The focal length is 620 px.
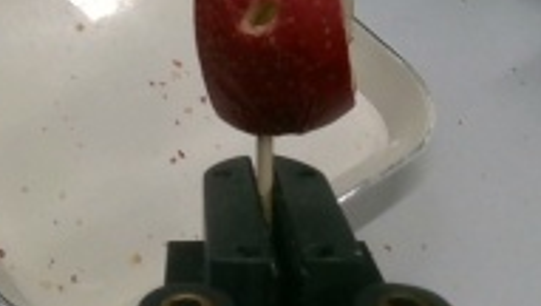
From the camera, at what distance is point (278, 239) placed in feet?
0.290

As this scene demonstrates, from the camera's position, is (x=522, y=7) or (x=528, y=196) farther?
(x=522, y=7)

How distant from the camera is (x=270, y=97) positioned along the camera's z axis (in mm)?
84

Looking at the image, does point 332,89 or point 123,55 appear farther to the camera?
point 123,55

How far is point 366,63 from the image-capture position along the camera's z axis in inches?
8.72

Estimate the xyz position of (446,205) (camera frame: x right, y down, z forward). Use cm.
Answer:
(5.5, 1.7, 20.5)

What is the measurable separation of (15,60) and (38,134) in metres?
0.033

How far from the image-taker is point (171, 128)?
7.57 inches

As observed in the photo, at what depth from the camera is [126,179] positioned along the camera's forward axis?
17.6cm

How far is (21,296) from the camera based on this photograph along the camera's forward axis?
0.147 meters

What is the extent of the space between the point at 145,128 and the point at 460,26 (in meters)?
0.148

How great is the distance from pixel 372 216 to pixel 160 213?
6.6 centimetres

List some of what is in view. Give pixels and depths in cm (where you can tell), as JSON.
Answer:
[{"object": "white square tray", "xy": [7, 117], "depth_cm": 18.0}, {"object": "thin wooden skewer", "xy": [267, 165]}]

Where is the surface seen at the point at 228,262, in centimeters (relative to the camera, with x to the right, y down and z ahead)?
(-0.5, 1.3, 7.6)

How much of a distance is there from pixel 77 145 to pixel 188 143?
0.034 metres

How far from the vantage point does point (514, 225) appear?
207mm

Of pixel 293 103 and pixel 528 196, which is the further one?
pixel 528 196

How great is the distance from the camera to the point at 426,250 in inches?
7.56
